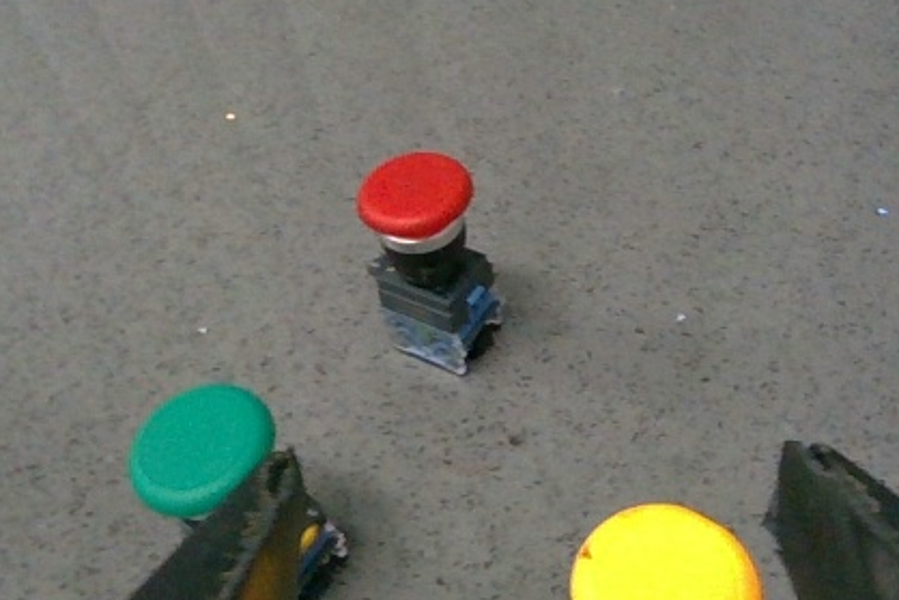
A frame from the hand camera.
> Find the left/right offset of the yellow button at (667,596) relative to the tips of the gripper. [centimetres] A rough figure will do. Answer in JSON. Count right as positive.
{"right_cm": 4}
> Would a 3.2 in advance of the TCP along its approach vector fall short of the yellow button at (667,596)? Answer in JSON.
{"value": false}
